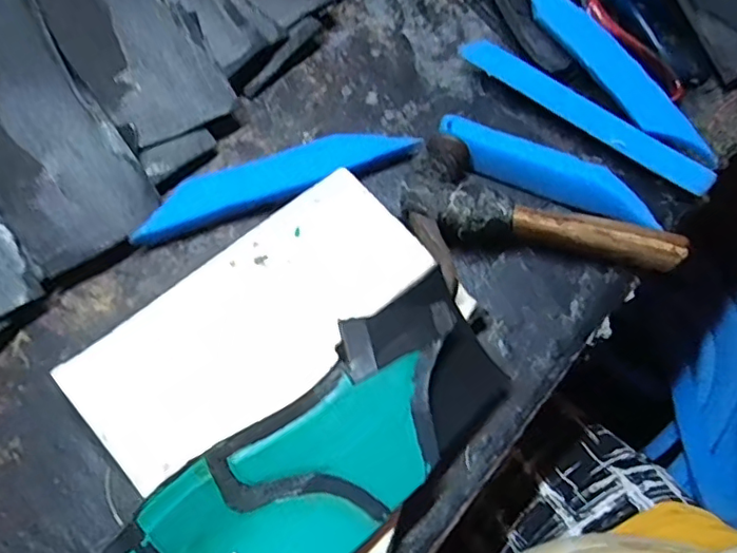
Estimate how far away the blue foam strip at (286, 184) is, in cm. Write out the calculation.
Endpoints: (130, 237), (421, 140)
Actual size ≈ 21.2 cm
Apparent size = √((421 − 130)² + (237 − 140)²) = 307 px
Focal length ≈ 590 px
Distance from the camera = focal length × actual size / apparent size = 590 × 21.2 / 307 = 40.7 cm
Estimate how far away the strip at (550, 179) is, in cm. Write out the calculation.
Endpoints: (439, 131), (642, 202)
Actual size ≈ 15.1 cm
Apparent size = √((642 − 439)² + (202 − 131)²) = 215 px
Distance from the camera = focal length × actual size / apparent size = 590 × 15.1 / 215 = 41.4 cm
